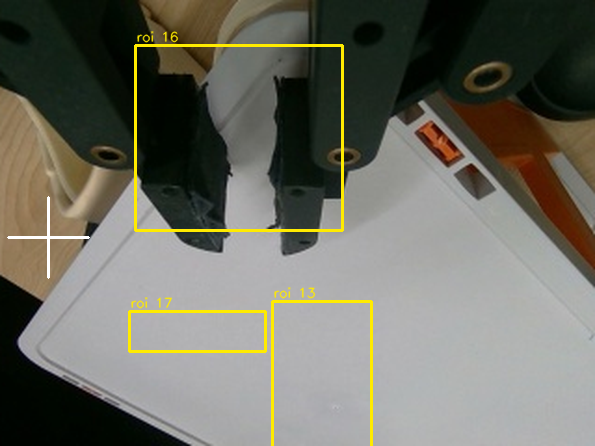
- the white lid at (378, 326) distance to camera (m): 0.137
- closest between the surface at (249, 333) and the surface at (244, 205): surface at (244, 205)
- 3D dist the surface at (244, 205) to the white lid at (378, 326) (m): 0.064
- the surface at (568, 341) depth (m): 0.113
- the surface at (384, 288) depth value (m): 0.120
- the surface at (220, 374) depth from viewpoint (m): 0.189
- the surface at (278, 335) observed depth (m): 0.161
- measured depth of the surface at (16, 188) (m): 0.390
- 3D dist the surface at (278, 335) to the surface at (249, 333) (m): 0.012
